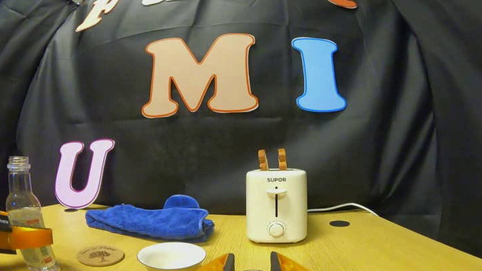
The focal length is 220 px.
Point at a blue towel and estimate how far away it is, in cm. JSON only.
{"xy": [178, 223], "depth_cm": 43.9}
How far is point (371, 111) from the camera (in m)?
0.607
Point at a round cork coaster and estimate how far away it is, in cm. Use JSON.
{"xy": [100, 255], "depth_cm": 27.9}
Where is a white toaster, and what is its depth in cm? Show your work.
Pixel: (277, 189)
Opposite edges: (246, 205), (307, 205)
Size in pixels = 307 - 246 = 61 px
Real size ≈ 12.4 cm
Distance from the camera = focal length · real size / size in pixels = 220 · 12.4 / 61 = 44.7 cm
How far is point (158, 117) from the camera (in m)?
0.641
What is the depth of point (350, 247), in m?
0.360
